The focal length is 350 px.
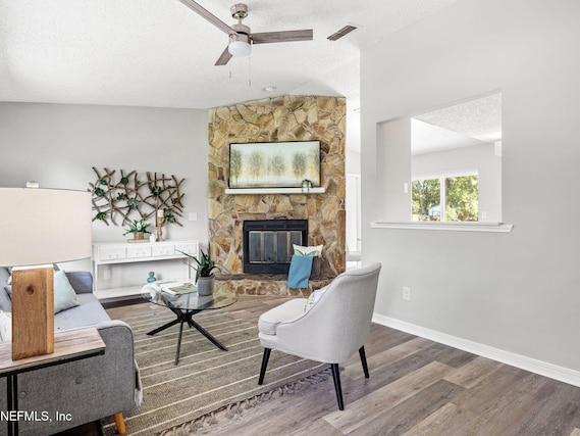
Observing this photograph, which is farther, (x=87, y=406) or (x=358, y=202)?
(x=358, y=202)

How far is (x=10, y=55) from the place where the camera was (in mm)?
3409

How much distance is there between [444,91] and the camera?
9.71 feet

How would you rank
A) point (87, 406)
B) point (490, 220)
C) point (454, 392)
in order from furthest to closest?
1. point (490, 220)
2. point (454, 392)
3. point (87, 406)

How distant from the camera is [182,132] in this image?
5.40 meters

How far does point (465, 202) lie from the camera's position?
779 cm

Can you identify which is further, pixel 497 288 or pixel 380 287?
pixel 380 287

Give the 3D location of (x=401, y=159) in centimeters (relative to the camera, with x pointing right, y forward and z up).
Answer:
(120, 383, 63)

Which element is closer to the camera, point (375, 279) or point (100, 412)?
point (100, 412)

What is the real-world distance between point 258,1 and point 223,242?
11.1 feet

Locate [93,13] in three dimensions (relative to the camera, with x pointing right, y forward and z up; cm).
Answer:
(-157, 278, 162)

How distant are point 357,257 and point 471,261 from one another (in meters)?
3.15

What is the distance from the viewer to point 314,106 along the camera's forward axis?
506 centimetres

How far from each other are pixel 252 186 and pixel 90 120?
8.13ft

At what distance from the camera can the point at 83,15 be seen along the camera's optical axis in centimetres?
280

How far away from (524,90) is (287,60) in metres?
2.26

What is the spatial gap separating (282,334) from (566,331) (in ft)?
6.09

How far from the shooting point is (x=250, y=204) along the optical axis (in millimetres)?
5243

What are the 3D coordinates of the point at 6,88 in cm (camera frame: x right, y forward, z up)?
(-342, 420, 156)

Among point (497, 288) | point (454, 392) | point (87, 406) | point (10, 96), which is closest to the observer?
point (87, 406)

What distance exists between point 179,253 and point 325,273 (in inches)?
83.1

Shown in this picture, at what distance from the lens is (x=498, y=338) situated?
8.67 ft

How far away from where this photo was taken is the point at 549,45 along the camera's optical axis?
2.38 metres
